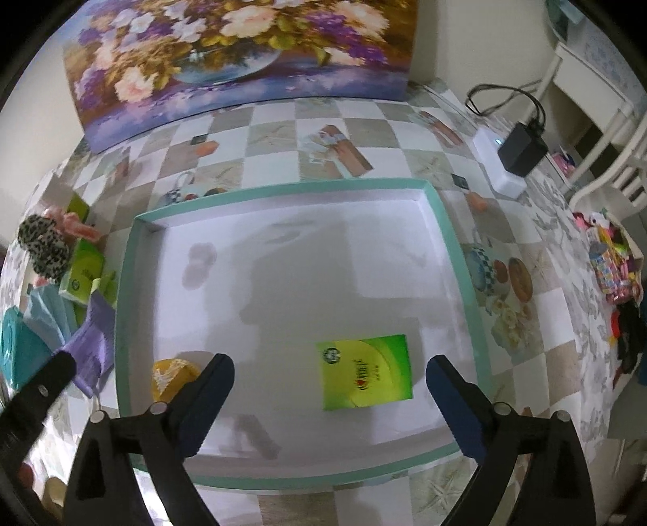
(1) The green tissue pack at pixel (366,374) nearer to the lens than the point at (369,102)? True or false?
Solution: True
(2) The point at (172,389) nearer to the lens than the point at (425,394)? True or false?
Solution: True
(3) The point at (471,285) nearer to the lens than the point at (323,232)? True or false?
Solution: True
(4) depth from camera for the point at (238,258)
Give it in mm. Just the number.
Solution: 206
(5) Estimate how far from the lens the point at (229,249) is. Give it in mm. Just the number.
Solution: 208
